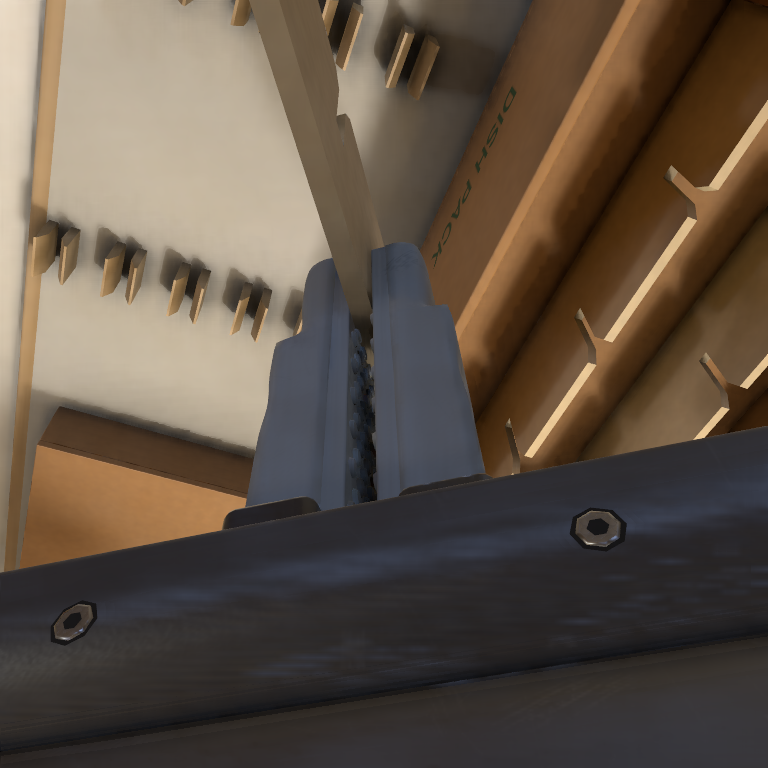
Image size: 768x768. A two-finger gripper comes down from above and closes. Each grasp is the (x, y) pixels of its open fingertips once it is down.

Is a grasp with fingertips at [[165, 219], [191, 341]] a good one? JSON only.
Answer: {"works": false, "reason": "blocked"}

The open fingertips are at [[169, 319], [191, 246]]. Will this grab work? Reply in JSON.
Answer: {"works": true}

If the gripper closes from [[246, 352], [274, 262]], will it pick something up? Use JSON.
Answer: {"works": true}

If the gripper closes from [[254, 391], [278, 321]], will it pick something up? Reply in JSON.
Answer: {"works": false, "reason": "finger_hits_object"}

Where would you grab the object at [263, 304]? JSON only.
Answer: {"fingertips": [[252, 350], [273, 267]]}

